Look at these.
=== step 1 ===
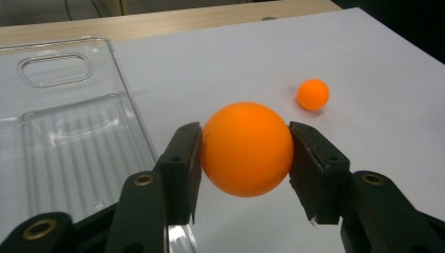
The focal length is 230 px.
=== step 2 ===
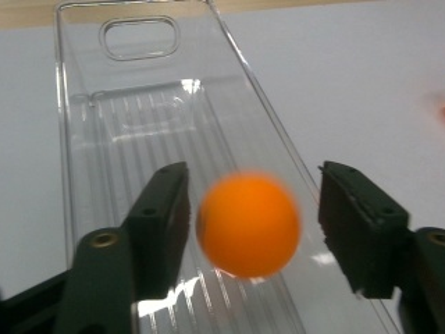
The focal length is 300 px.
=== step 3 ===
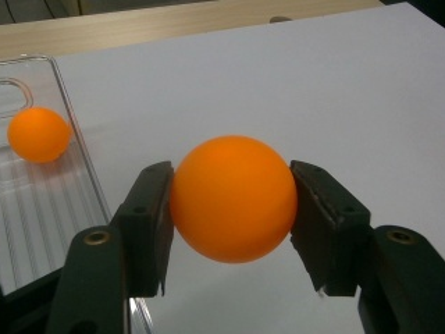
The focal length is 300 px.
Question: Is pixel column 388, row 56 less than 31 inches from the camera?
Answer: Yes.

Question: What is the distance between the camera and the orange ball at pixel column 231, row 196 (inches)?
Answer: 2.7

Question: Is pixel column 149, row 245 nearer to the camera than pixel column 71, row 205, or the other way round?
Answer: pixel column 149, row 245

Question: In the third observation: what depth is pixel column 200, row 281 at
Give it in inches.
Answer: 7.8

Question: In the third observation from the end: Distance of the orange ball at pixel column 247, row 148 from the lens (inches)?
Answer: 2.9

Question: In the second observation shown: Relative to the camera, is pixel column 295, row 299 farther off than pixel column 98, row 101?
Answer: No.

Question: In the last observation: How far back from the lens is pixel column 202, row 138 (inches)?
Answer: 10.6

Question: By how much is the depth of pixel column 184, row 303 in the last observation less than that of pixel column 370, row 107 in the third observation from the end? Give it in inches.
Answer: 5.6

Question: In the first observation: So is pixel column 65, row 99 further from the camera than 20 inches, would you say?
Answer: No.

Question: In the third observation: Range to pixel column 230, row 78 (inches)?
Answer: 12.7

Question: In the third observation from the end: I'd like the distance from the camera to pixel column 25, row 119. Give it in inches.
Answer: 8.7

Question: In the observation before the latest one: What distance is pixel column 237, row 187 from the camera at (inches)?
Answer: 3.9

